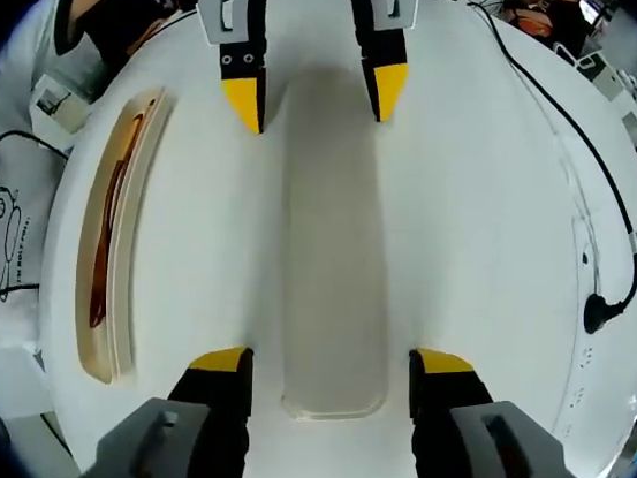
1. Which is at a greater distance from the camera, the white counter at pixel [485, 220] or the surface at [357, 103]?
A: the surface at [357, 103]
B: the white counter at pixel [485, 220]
A
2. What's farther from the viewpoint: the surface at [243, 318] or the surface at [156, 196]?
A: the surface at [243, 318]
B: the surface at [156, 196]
B
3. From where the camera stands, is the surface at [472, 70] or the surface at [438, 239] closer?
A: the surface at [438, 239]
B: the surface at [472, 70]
A
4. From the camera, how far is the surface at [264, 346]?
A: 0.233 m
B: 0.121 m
B
